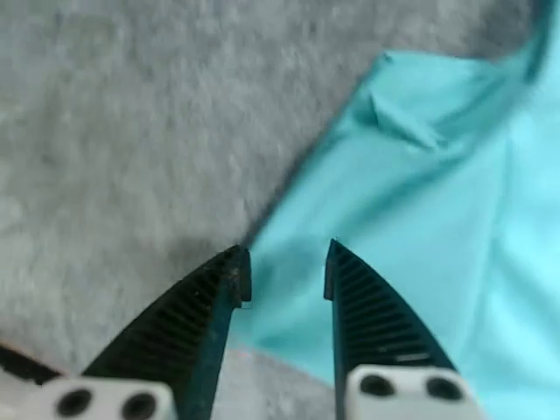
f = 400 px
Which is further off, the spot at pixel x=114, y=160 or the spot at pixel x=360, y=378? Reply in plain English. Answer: Depth comparison of the spot at pixel x=114, y=160 and the spot at pixel x=360, y=378: the farther is the spot at pixel x=114, y=160.
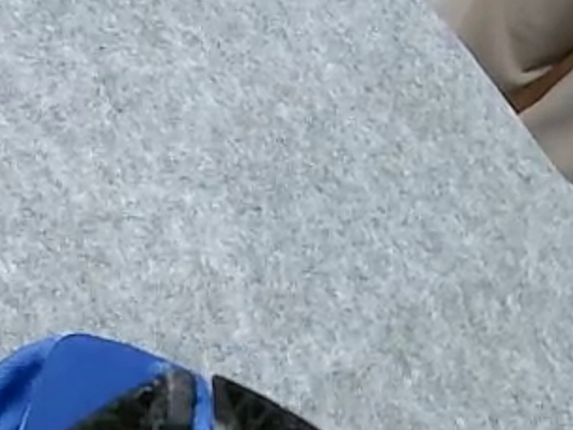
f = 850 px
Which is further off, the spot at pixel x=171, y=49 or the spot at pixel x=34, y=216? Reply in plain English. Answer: Depth comparison of the spot at pixel x=171, y=49 and the spot at pixel x=34, y=216: the farther is the spot at pixel x=171, y=49.
